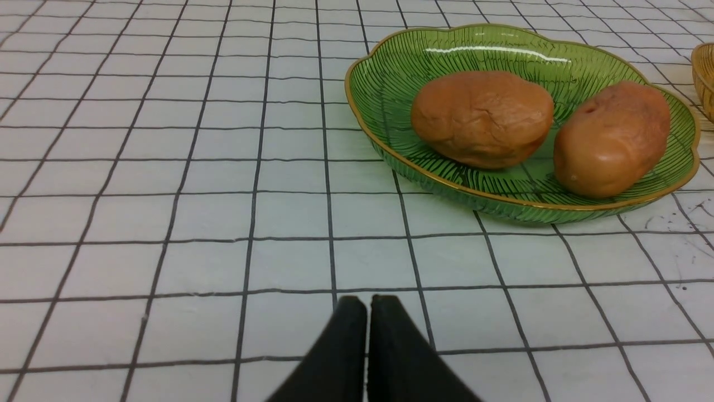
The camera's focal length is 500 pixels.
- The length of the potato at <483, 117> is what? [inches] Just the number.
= 3.6
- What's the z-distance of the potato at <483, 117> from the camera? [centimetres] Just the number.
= 31.8
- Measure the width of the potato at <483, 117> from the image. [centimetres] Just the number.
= 6.5
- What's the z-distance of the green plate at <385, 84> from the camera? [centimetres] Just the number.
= 42.3
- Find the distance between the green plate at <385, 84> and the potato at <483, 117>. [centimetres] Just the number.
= 12.7
